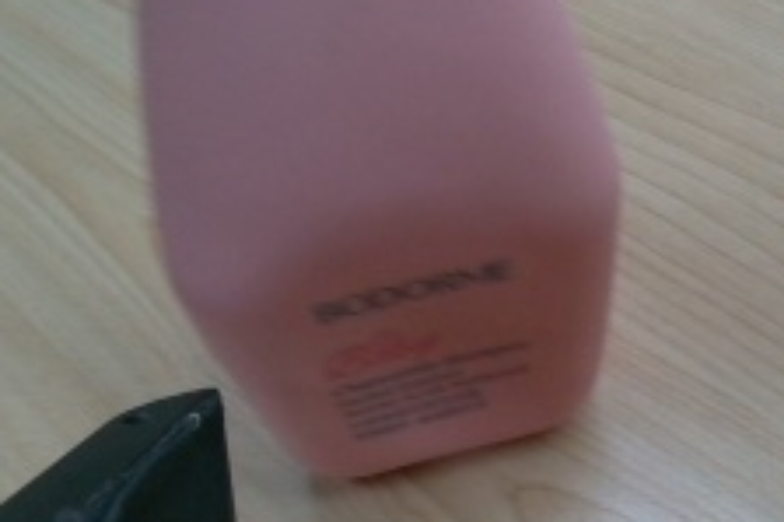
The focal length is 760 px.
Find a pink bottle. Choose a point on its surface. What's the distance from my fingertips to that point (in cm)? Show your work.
Where the fingertips would meet: at (569, 418), depth ≈ 11.2 cm
Pink bottle: at (383, 218), depth ≈ 10.1 cm
Ahead = object depth - fingertip depth = 10.1 - 11.2 = -1.1 cm
Right of the fingertips ≈ -2.6 cm
Down from the fingertips ≈ -2.7 cm
Straight-line distance = √(ahead² + right² + down²) = √((-1.1)² + (-2.6)² + (-2.7)²) = 3.9 cm
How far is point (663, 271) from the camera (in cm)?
18.8
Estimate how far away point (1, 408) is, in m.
0.179
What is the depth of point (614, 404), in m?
0.169
